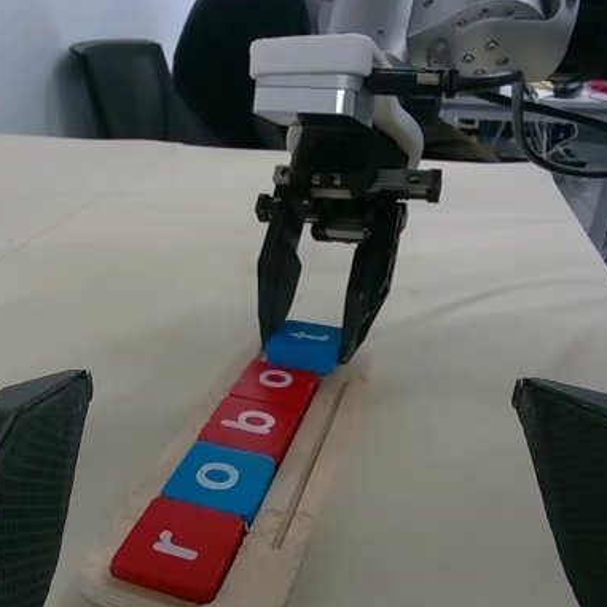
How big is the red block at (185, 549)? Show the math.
Physical size ≈ 3.2 cm
Endpoints: (130, 533), (229, 563)
Apparent size = √((229 - 130)² + (563 - 533)²) = 103 px
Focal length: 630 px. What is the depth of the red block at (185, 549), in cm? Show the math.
Distance from the camera = focal length · physical size / apparent size = 630 · 3.2 / 103 = 19.6 cm
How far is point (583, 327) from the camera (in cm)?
34.4
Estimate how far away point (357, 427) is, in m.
0.26
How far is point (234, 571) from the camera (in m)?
0.18
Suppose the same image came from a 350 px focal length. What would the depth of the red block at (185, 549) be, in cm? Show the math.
Distance from the camera = focal length · physical size / apparent size = 350 · 3.2 / 103 = 10.9 cm
